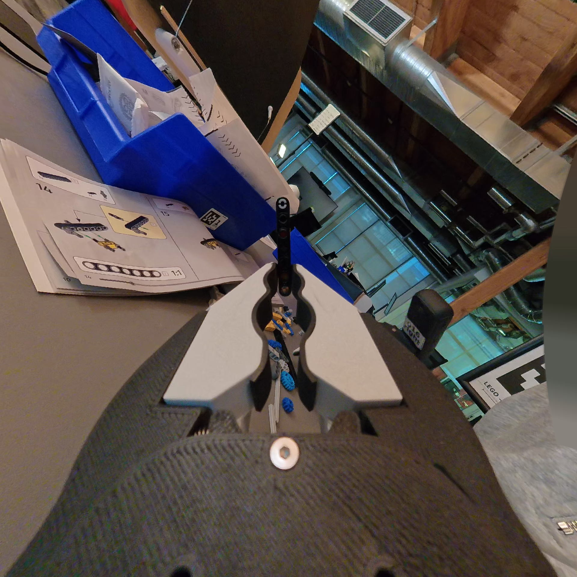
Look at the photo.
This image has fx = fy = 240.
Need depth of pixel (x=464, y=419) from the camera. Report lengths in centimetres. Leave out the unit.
6.0
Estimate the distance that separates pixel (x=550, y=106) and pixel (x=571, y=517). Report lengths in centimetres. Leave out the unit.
376.4
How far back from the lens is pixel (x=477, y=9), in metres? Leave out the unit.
2.399
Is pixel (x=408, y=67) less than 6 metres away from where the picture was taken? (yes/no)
yes
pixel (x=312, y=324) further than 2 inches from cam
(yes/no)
yes
